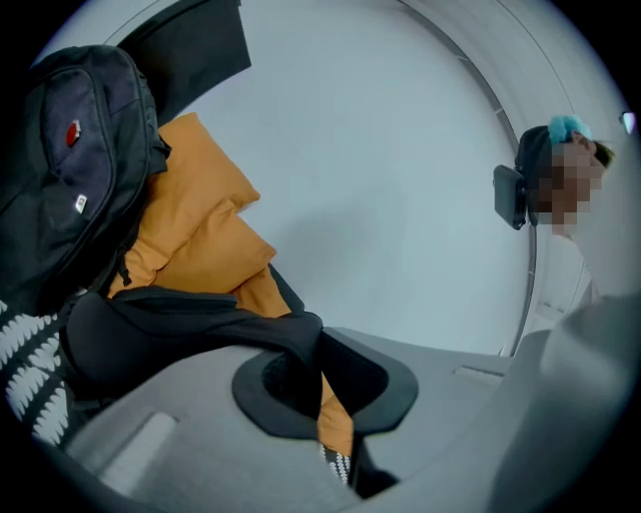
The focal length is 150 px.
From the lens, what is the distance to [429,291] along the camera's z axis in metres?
0.687

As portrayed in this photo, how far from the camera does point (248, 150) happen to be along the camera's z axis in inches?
18.17

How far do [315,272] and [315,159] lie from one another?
0.427 meters

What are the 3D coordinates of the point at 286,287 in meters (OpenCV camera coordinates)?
(-0.123, 0.120, 0.551)

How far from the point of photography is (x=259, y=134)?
1.495ft

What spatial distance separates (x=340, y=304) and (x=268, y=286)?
33.0 cm

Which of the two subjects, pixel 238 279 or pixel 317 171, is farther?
pixel 317 171

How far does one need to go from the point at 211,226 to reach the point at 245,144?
363 mm

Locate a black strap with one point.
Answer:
(201, 310)

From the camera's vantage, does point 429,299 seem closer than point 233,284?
No

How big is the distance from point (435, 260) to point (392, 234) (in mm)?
306

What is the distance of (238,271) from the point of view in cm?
36.3

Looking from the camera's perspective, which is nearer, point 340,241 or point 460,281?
point 340,241

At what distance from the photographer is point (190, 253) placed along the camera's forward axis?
307 mm

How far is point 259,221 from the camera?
51.5cm

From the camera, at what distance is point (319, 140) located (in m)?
0.496

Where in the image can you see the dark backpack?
[81, 150]

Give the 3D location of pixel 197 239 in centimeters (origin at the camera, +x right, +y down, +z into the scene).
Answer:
(-30.2, -3.7, 31.4)

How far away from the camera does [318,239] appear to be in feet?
1.841
